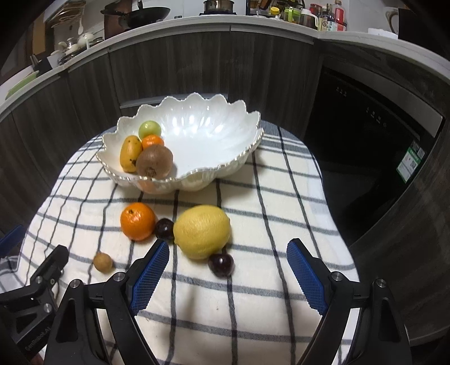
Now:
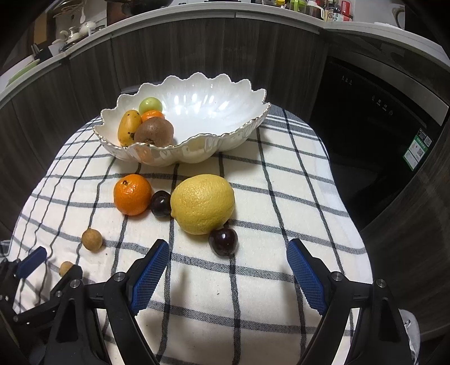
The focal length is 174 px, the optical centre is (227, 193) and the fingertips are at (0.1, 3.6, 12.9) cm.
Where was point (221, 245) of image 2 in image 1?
[219, 268]
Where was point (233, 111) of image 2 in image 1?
[228, 134]
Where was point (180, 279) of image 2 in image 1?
[184, 296]
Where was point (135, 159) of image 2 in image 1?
[138, 188]
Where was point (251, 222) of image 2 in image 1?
[245, 245]
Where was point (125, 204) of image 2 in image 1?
[131, 231]
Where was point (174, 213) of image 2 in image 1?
[177, 241]
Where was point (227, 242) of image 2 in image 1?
[224, 266]
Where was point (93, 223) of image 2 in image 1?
[102, 246]
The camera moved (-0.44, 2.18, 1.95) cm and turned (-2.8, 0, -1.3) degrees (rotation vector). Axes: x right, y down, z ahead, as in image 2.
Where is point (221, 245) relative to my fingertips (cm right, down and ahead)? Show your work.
Match in image 1: (219, 268)
Lens distortion: too large to triangulate
Depth ≈ 14.5 cm
Right of the camera ≈ -0.5 cm
Down from the camera ≈ 4.5 cm
From the fingertips = (right, down, depth) − fingertips = (-0.5, 4.5, 14.5) − (0.1, 3.6, 12.9) = (-0.6, 0.9, 1.6) cm
Would closing now pinch that exact spot? maybe
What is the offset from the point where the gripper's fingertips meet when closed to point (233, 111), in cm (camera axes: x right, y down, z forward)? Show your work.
Match in image 1: (228, 134)
Lens distortion: too large to triangulate
Depth ≈ 30.0 cm
Right of the camera ≈ 1.0 cm
Down from the camera ≈ -15.3 cm
From the fingertips = (right, down, depth) − fingertips = (1.0, -15.3, 30.0) − (0.1, 3.6, 12.9) = (0.9, -18.9, 17.1) cm
Would closing now pinch that exact spot? no
